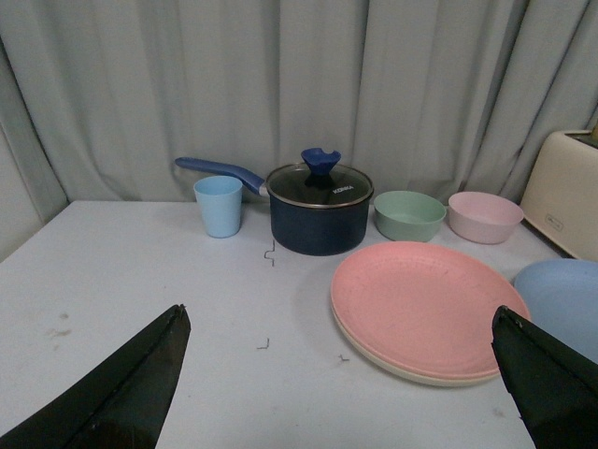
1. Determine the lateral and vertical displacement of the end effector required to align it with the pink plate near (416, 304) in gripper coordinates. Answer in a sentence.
The in-plane displacement from the gripper axis to the pink plate near (416, 304) amounts to 13.9 centimeters to the right and 24.5 centimeters down.
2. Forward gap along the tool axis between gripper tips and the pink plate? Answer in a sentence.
In the gripper's forward direction, the gap from the tips to the pink plate measures 28.0 centimeters.
